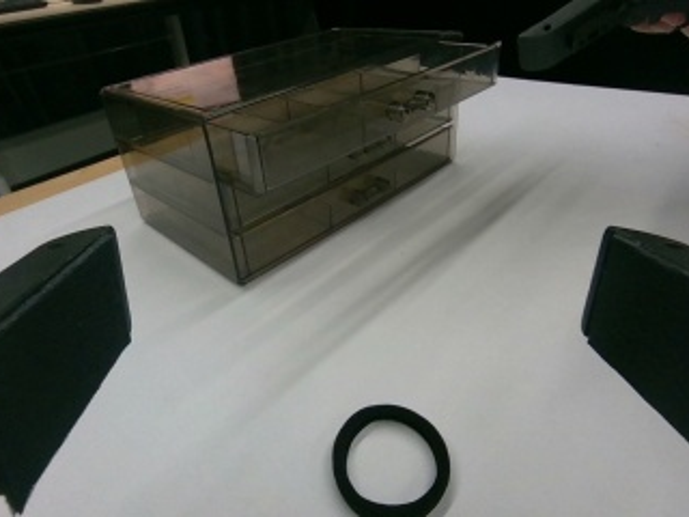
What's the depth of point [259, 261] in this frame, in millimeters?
289 mm
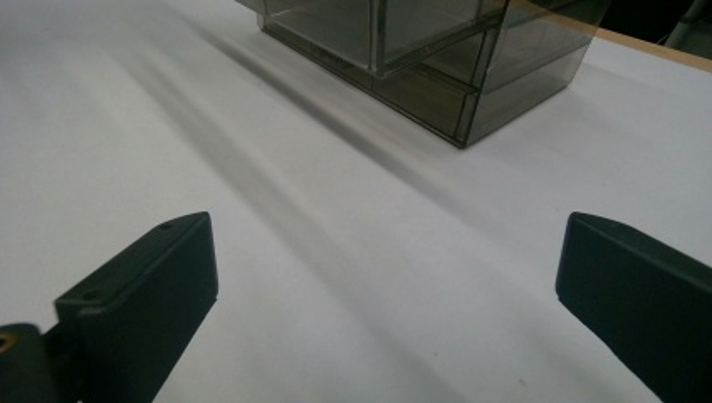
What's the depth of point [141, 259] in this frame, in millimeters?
65 mm
